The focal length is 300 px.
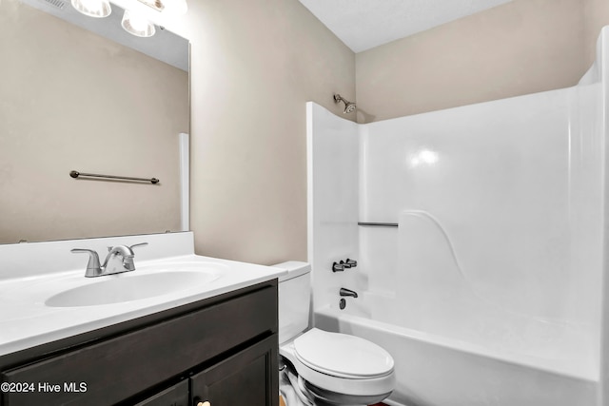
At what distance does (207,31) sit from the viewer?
1.40 metres

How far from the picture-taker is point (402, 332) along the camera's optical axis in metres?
1.57

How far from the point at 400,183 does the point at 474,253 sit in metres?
0.71

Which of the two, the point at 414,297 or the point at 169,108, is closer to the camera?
the point at 169,108

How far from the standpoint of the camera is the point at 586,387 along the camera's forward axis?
1185 millimetres

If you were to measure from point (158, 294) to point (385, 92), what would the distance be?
7.66 feet

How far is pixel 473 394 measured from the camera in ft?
4.48

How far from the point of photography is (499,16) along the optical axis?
2105 millimetres

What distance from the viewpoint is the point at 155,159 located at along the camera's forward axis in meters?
1.23

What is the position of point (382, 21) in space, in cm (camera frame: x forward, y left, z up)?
(225, -58, 137)

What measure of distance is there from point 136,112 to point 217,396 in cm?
104

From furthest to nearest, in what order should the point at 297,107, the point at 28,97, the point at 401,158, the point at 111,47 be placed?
the point at 401,158, the point at 297,107, the point at 111,47, the point at 28,97

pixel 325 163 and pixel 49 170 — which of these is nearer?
pixel 49 170

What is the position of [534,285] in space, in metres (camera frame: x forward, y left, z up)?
(1.83, -1.41, -0.51)

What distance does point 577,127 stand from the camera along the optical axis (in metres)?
1.73

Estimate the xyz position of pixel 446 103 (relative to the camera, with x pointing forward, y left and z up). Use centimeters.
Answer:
(229, -109, 77)

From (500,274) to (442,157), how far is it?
868 mm

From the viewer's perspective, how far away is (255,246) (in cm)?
161

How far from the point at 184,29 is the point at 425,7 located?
1707mm

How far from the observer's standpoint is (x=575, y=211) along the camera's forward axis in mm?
1732

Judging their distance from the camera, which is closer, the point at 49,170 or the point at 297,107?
the point at 49,170

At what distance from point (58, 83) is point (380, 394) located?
1597mm

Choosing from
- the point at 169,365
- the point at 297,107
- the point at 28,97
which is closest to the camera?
the point at 169,365
